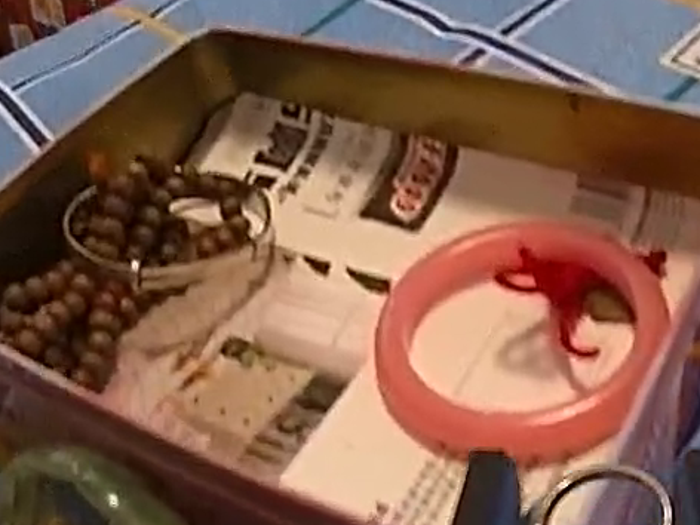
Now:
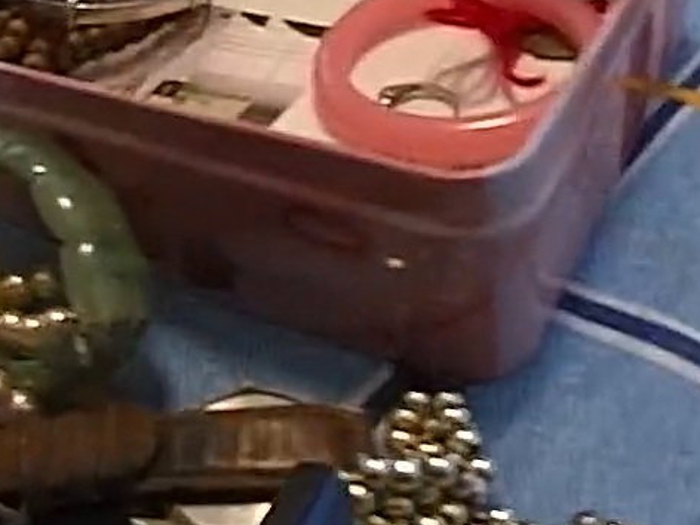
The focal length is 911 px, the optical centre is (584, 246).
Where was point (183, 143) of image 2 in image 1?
[249, 495]
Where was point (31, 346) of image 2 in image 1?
out of view
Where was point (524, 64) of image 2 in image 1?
[583, 330]
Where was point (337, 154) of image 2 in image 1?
out of view
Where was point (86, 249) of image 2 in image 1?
out of view
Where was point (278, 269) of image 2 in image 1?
out of view
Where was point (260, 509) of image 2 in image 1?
out of view
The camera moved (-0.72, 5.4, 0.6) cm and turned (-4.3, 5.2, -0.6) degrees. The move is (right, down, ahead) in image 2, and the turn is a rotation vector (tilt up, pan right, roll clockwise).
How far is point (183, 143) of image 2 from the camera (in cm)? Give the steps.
In image 1: (249, 495)
Lens distortion: too large to triangulate
Depth by eye ~ 15.3 cm
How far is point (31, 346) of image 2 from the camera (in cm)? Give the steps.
In image 1: out of view, so can't triangulate
Depth by eye ~ 14.7 cm
